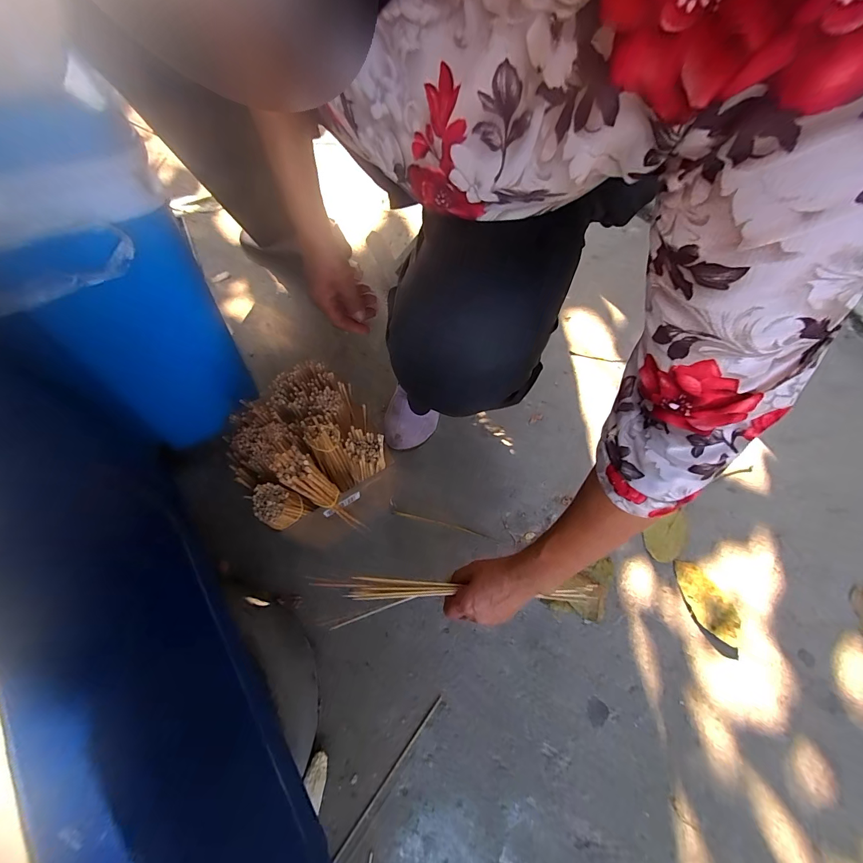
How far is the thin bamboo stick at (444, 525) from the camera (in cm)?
62.4
